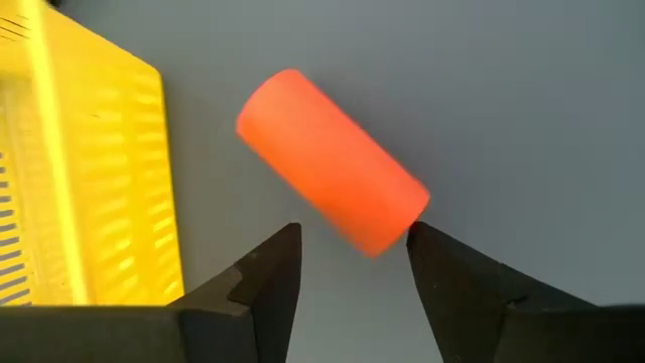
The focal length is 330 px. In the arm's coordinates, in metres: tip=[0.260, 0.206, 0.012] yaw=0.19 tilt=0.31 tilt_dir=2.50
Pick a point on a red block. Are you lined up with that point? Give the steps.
Red block: pixel (331, 160)
Going straight down, the gripper lands at: (355, 241)
Gap right in the picture ~ -0.006 m
Gap up in the picture ~ 0.028 m
Picture right, in the arm's axes = (cos(yaw), sin(yaw)) = (cos(0.19), sin(0.19)) = (0.982, 0.189)
Picture up, in the arm's axes = (-sin(yaw), cos(yaw)) = (-0.189, 0.982)
Move = gap right * picture right + gap up * picture up = -0.006 * (0.982, 0.189) + 0.028 * (-0.189, 0.982) = (-0.011, 0.026) m
New position = tip + move = (0.260, 0.206) + (-0.011, 0.026) = (0.249, 0.232) m
Distance to move = sqrt((-0.011)**2 + 0.026**2) = 0.028 m
Lined up (within 0.02 m)? 0.028 >= 0.02, so no
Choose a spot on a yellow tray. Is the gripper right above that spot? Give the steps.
Yellow tray: pixel (87, 182)
Going straight down, the gripper lands at: (355, 241)
Gap right in the picture ~ -0.082 m
Gap up in the picture ~ 0.021 m
Picture right, in the arm's axes = (cos(yaw), sin(yaw)) = (cos(0.19), sin(0.19)) = (0.982, 0.189)
Picture up, in the arm's axes = (-sin(yaw), cos(yaw)) = (-0.189, 0.982)
Move = gap right * picture right + gap up * picture up = -0.082 * (0.982, 0.189) + 0.021 * (-0.189, 0.982) = (-0.084, 0.005) m
New position = tip + move = (0.260, 0.206) + (-0.084, 0.005) = (0.176, 0.211) m
Distance to move = sqrt((-0.084)**2 + 0.005**2) = 0.084 m
Lined up (within 0.02 m)? 0.084 >= 0.02, so no
